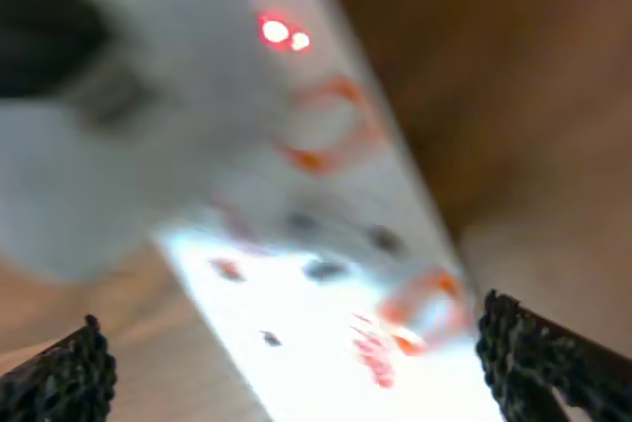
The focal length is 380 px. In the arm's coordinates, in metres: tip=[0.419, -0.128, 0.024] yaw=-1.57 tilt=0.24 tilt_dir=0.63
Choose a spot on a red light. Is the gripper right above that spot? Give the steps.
Red light: at (284, 33)
Spot straight below the gripper: (285, 331)
Error right in the picture ≈ 0.000 m
Error up in the picture ≈ 0.075 m
Picture right, in the arm's axes = (cos(yaw), sin(yaw)) = (cos(-1.57), sin(-1.57)) = (0.001, -1.000)
Picture up, in the arm's axes = (-sin(yaw), cos(yaw)) = (1.000, 0.001)
Move = error right × picture right + error up × picture up = 0.000 × (0.001, -1.000) + 0.075 × (1.000, 0.001) = (0.075, 0.000) m
Goal = tip + move = (0.419, -0.128) + (0.075, 0.000) = (0.494, -0.128) m
Distance to move = √(0.075² + 0.000²) = 0.075 m
Lined up (within 0.02 m)? 0.075 ≥ 0.02, so no
